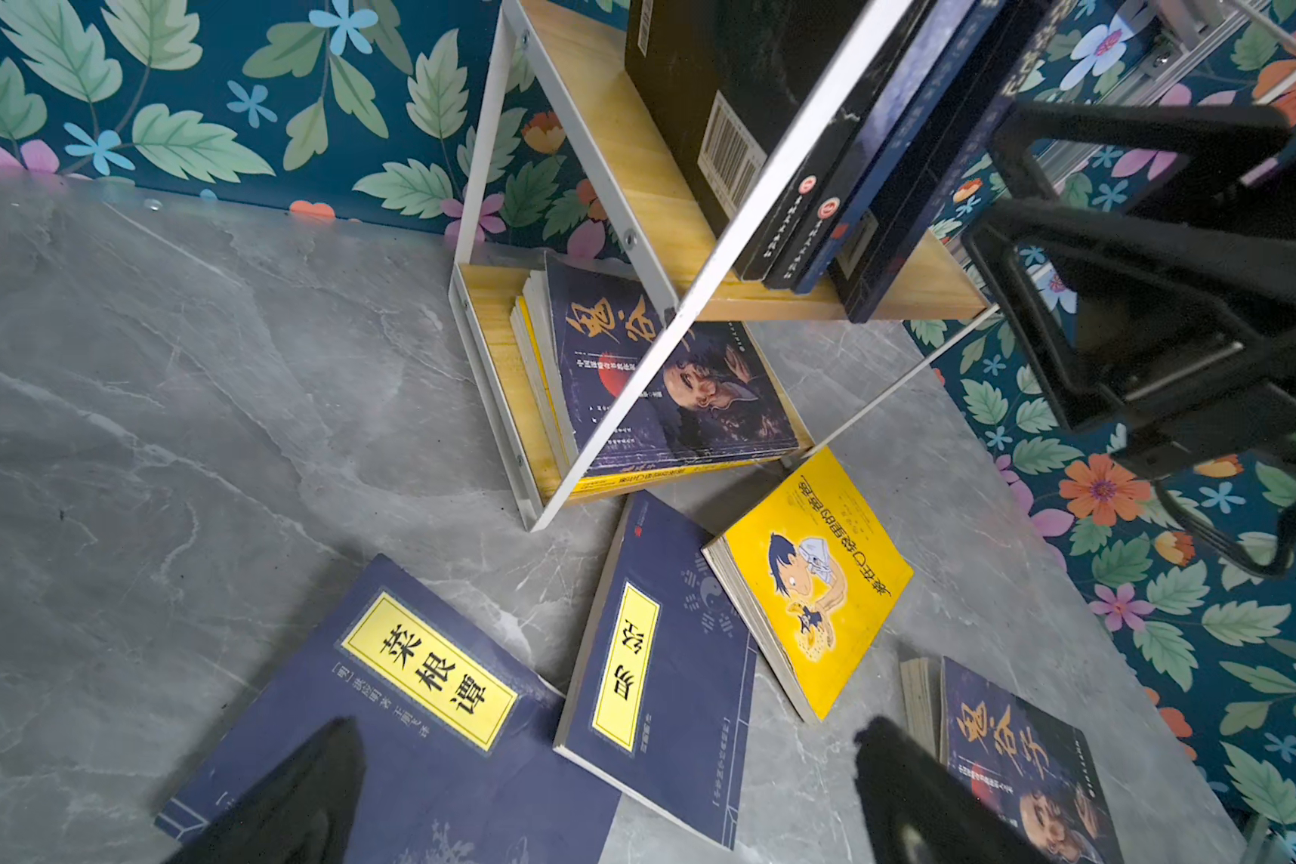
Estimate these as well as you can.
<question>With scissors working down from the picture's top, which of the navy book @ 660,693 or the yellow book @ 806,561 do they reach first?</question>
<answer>the yellow book</answer>
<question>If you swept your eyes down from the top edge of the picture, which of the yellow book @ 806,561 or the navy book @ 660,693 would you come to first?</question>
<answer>the yellow book</answer>
